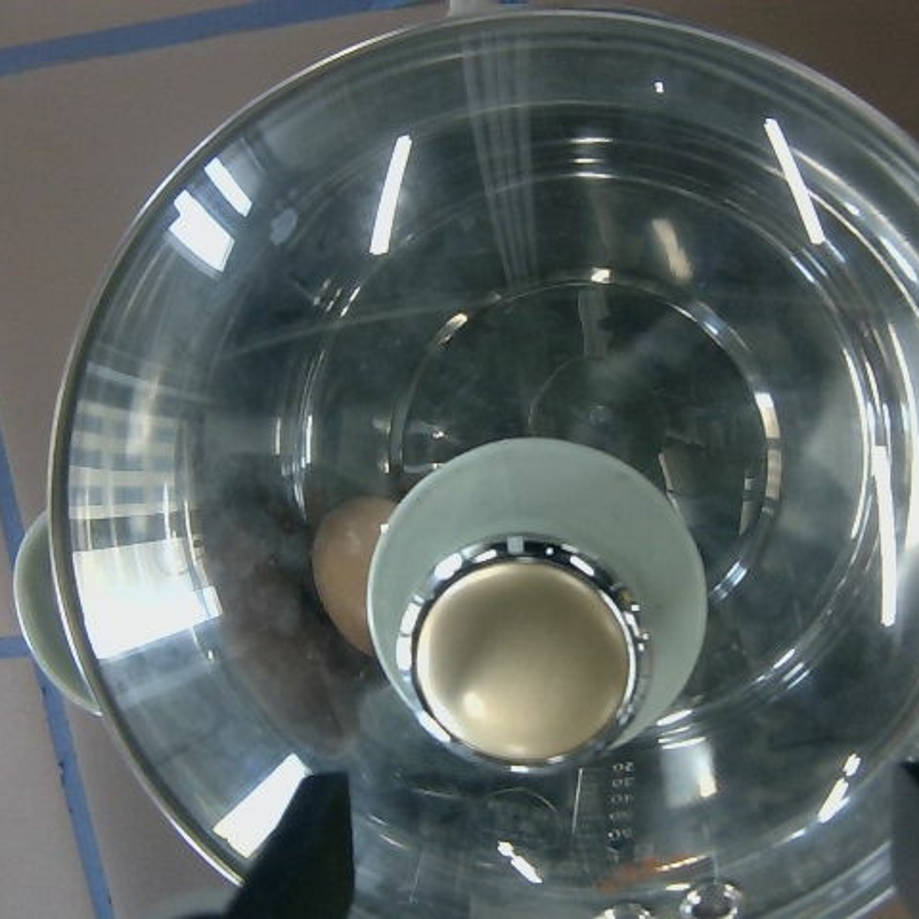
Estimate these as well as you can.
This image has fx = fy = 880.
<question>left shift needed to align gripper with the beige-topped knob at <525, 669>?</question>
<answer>Yes</answer>
